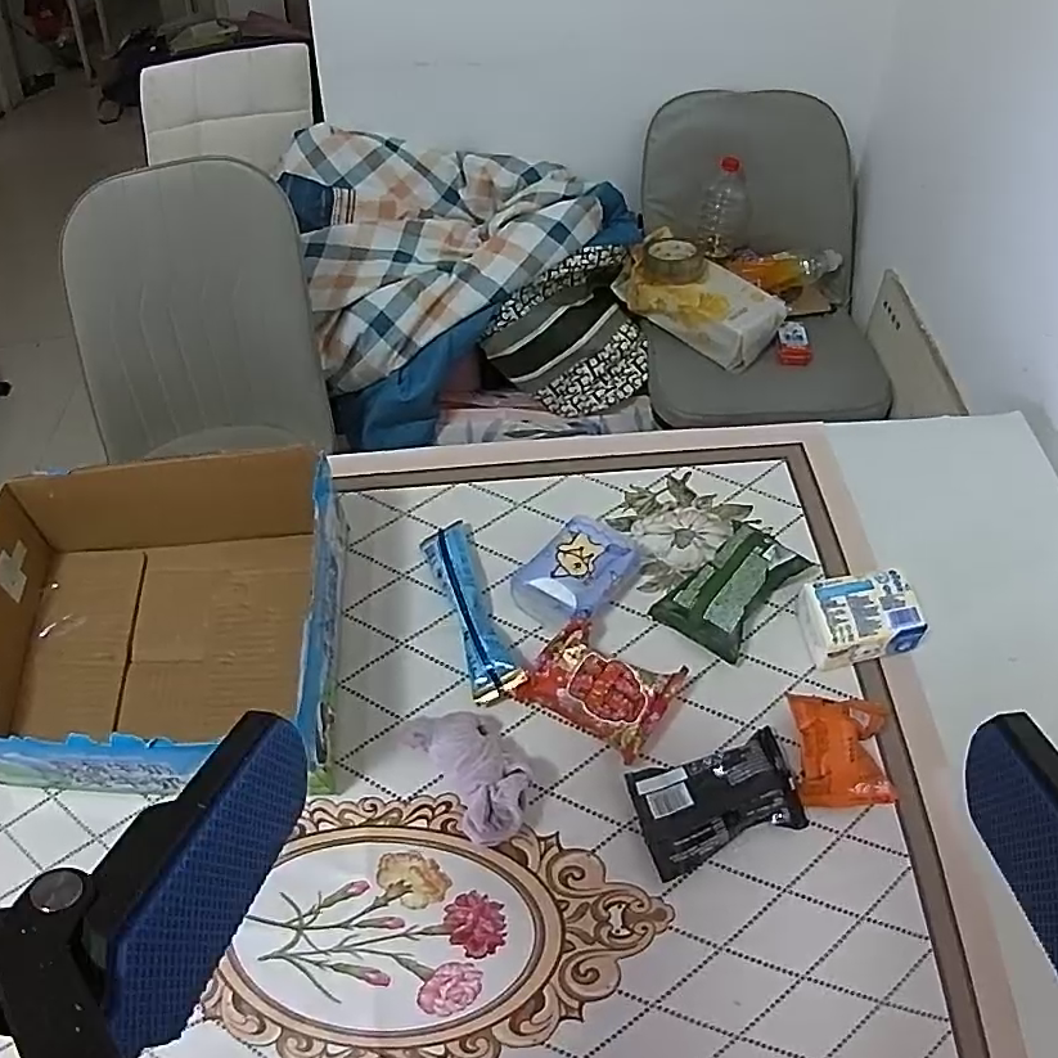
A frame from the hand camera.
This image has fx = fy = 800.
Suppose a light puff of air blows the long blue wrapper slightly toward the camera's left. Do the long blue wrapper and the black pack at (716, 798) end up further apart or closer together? Further apart.
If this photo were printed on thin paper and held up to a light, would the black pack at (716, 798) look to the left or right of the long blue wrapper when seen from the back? Left.
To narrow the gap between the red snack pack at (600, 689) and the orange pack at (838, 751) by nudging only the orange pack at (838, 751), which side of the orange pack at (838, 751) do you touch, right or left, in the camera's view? Right.
